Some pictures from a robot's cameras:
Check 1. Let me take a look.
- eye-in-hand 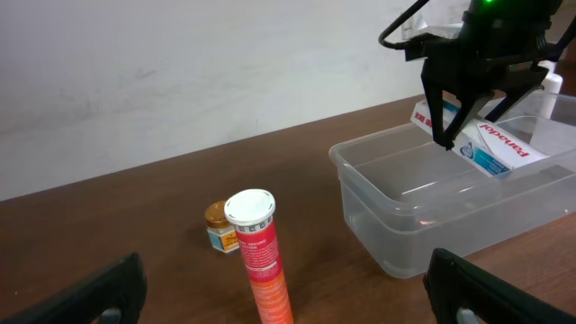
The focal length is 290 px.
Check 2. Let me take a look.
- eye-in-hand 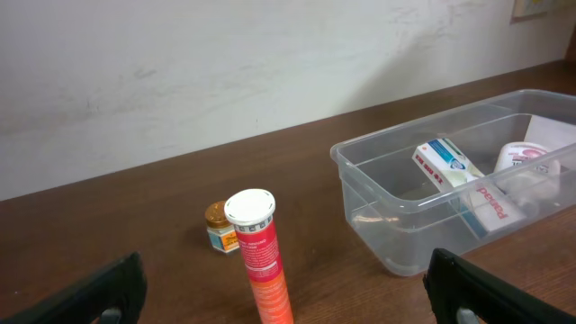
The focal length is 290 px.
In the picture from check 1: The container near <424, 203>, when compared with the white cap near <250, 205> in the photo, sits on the right.
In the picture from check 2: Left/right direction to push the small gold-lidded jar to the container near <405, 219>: right.
